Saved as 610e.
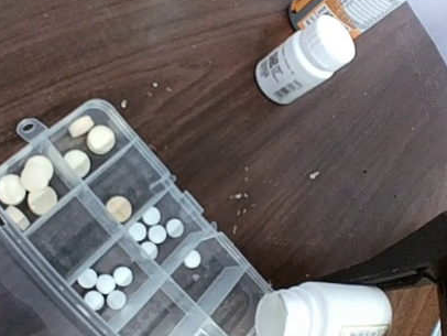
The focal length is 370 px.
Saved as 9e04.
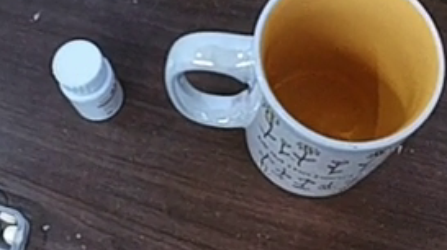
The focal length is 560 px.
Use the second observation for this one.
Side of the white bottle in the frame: left.
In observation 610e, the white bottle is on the right.
